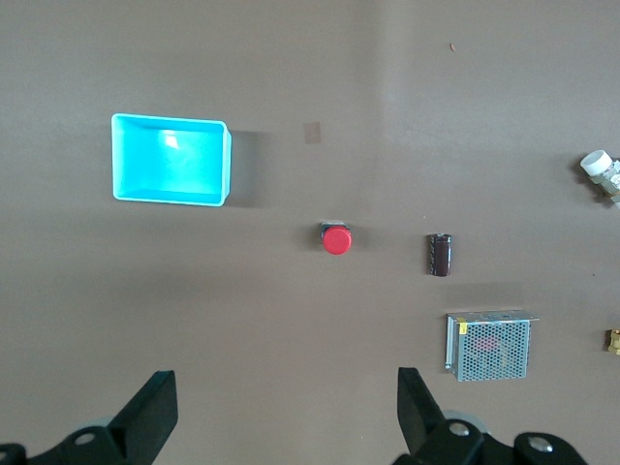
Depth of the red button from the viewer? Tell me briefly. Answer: I'd say 19.6 inches.
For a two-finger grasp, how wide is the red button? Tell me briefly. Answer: It's about 1.5 inches across.
